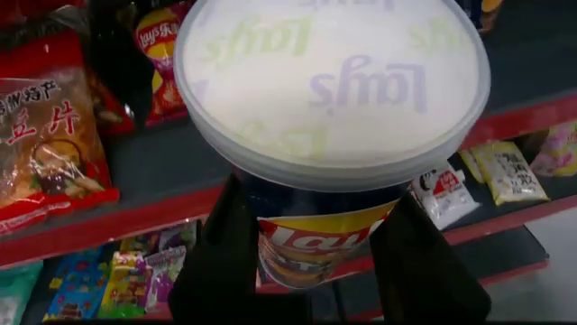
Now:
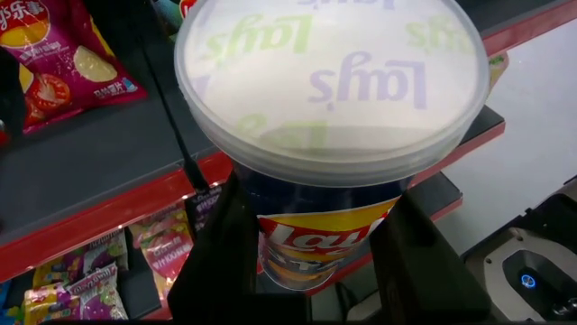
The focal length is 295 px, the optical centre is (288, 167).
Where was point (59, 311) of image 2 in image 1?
[135, 276]
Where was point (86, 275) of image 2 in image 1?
[160, 251]
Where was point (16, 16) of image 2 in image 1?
[162, 34]
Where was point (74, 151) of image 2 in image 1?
[180, 145]
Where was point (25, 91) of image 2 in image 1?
[154, 92]
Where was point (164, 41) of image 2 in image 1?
hidden
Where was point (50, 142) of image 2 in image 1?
[164, 134]
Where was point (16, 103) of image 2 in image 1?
[146, 99]
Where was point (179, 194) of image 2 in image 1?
hidden
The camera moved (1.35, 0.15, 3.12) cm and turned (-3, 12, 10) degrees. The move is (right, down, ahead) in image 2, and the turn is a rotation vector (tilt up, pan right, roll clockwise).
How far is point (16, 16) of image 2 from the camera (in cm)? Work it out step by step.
Match in image 1: (162, 34)
Lens distortion: small
Without the rotation = (162, 34) rotated by (3, -12, -10) degrees = (48, 29)
Parallax in x = 48 - 16 = 32 px
Pixels from centre = 48 - 288 = -240 px
Depth = (focal length * move right - pixels from centre * move ahead) / parallax = (295 * 1.35 - (-240) * 3.12) / 32 = (398.25 - (-748.8)) / 32 = 1147.05 / 32 = 35.8 cm
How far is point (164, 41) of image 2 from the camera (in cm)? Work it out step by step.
Match in image 1: hidden, so can't triangulate
Depth by eye: about 50.8 cm
